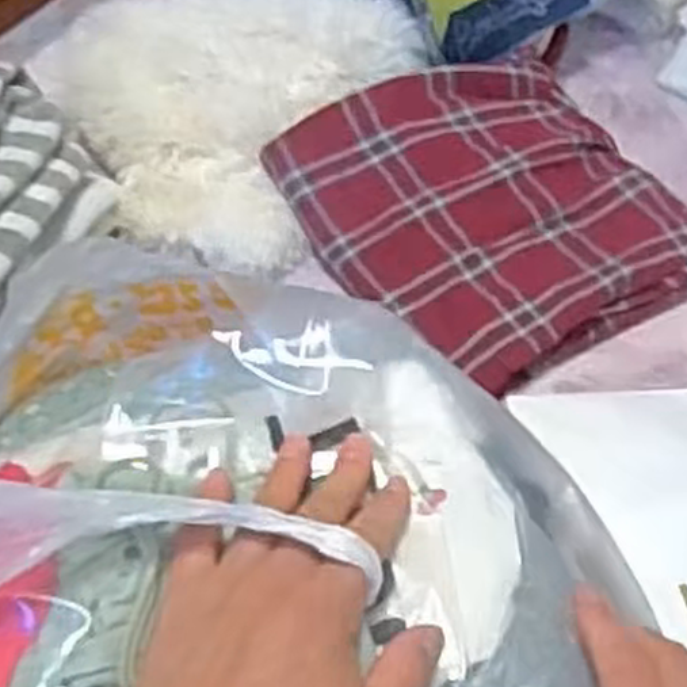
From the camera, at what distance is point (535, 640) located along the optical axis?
1.456 ft

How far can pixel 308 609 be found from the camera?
399 mm

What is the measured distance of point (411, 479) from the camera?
1.544 feet

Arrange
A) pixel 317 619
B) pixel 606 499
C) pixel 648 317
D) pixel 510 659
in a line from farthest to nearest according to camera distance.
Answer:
1. pixel 648 317
2. pixel 606 499
3. pixel 510 659
4. pixel 317 619

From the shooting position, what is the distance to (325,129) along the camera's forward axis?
2.799 ft

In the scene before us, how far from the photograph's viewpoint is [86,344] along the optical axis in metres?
0.589

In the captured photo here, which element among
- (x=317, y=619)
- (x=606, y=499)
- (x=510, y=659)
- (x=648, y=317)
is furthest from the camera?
(x=648, y=317)

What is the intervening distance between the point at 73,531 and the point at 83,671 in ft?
0.164

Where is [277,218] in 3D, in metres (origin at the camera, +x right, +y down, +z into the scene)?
(-0.051, -0.097, 0.840)

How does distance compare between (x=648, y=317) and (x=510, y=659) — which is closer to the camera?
(x=510, y=659)

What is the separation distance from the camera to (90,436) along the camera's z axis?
0.493 metres

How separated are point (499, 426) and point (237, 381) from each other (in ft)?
0.397

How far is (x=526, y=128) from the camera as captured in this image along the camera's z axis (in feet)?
2.827

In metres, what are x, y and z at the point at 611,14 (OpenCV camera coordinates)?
(0.265, -0.325, 1.023)

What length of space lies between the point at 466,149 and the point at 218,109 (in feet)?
0.675

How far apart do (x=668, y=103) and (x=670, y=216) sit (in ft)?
0.635

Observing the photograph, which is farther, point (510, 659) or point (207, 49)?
point (207, 49)

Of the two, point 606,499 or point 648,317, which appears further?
point 648,317

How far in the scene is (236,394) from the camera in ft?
1.576

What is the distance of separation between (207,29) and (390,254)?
0.258m

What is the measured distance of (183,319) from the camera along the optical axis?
1.950 feet

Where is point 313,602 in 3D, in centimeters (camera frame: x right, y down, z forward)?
(-1.0, 9.1, 40.2)

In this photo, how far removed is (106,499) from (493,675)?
16.4 centimetres
